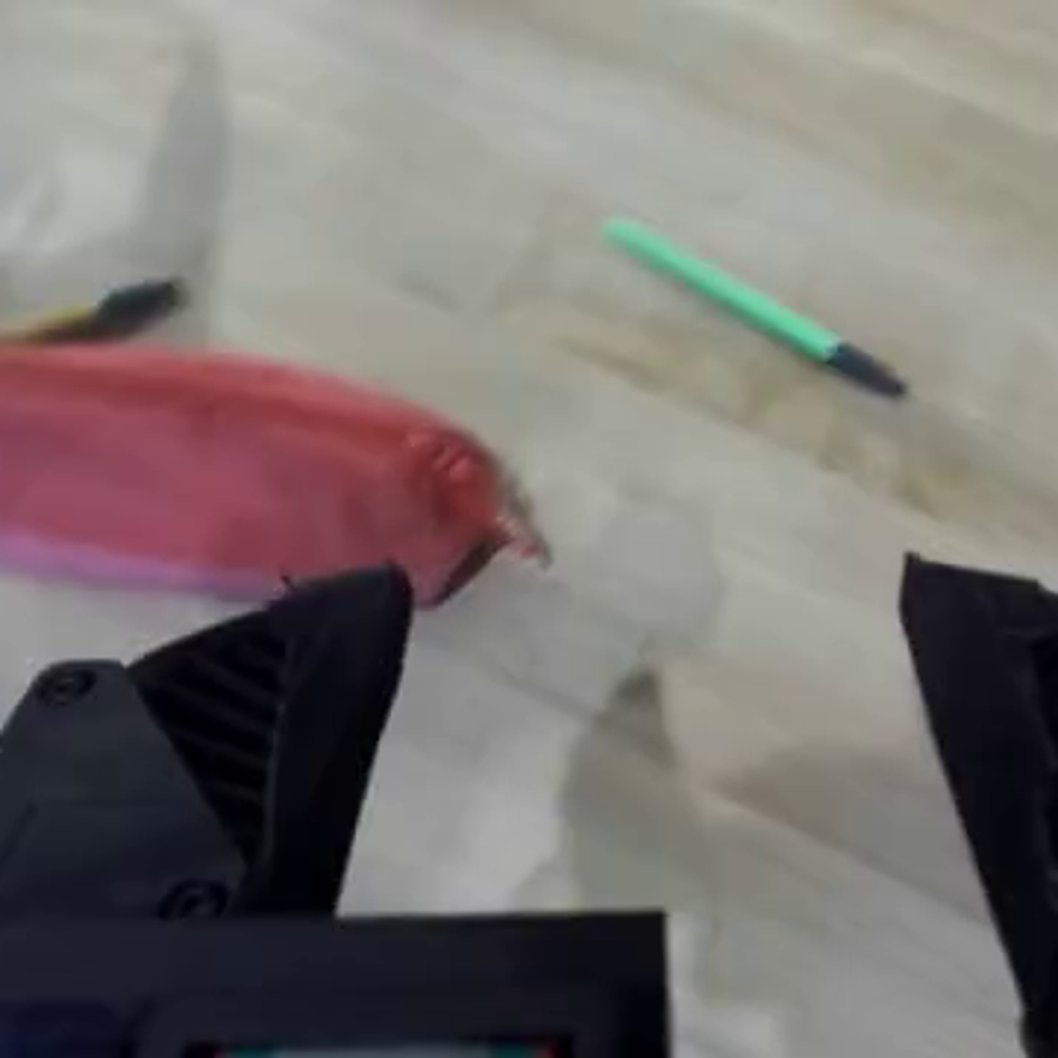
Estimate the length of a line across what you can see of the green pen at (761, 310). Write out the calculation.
Real size ≈ 14.6 cm
Opposite edges: (608, 221), (903, 393)
Size in the image = √((903 - 608)² + (393 - 221)²) = 341 px
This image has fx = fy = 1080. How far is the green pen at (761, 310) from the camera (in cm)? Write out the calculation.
Depth = focal length · real size / size in the image = 1080 · 14.6 / 341 = 46.2 cm
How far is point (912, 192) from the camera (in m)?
0.47
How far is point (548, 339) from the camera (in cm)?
45.9
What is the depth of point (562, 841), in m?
0.41
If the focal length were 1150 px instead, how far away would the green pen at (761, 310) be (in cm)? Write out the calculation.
Depth = focal length · real size / size in the image = 1150 · 14.6 / 341 = 49.2 cm
